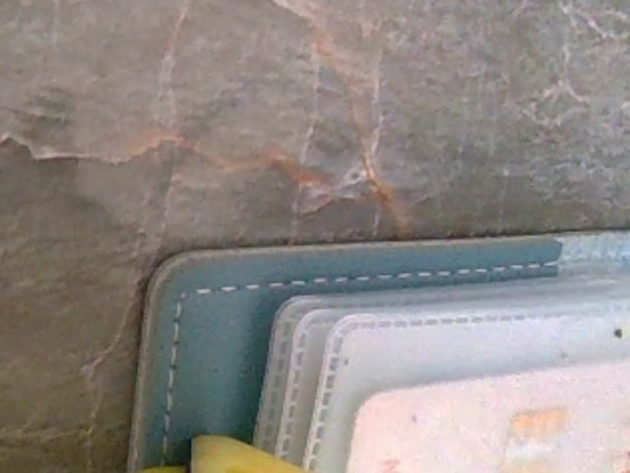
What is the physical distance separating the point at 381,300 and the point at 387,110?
0.022 m

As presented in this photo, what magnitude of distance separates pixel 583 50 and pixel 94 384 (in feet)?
0.246

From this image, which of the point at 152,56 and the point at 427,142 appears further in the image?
the point at 427,142

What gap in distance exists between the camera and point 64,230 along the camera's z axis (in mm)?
77

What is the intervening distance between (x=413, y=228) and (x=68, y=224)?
0.045 metres

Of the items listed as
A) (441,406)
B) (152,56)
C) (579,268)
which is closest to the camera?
(152,56)

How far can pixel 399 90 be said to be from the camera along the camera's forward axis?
0.094 meters

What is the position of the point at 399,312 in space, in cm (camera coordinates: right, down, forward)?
(0.9, 0.8, 9.1)

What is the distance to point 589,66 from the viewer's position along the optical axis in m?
0.110

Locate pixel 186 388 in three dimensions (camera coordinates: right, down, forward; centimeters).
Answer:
(-1.5, 1.7, 8.9)

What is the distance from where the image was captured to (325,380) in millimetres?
88

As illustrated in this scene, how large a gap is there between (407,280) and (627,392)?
0.114 ft

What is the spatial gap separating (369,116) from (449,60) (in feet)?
0.040

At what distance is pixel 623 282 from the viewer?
4.50 inches

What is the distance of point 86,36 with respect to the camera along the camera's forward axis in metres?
0.072

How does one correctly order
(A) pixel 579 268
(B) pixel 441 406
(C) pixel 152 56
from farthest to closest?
(A) pixel 579 268 → (B) pixel 441 406 → (C) pixel 152 56

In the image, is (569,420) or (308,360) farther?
(569,420)

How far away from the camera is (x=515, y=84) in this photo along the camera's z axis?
0.340 ft

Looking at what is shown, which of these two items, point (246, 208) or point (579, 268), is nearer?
point (246, 208)

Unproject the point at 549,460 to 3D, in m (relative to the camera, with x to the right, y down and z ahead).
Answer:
(0.030, 0.029, 0.110)

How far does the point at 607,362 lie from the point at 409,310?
0.032 meters

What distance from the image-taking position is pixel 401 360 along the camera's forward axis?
92 millimetres

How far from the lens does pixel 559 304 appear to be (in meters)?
0.102
